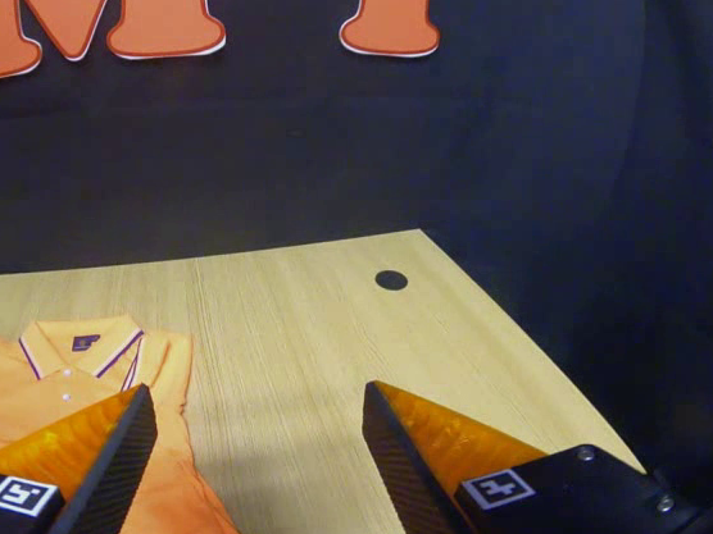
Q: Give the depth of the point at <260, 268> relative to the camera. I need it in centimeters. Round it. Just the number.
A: 67
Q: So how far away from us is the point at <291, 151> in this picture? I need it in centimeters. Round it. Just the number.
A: 57
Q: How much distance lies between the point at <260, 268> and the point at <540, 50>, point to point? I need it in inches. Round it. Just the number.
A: 26
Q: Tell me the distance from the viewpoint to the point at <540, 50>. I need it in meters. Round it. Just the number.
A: 0.58
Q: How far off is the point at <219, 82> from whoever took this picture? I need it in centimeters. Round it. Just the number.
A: 45
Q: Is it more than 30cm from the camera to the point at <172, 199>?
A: Yes
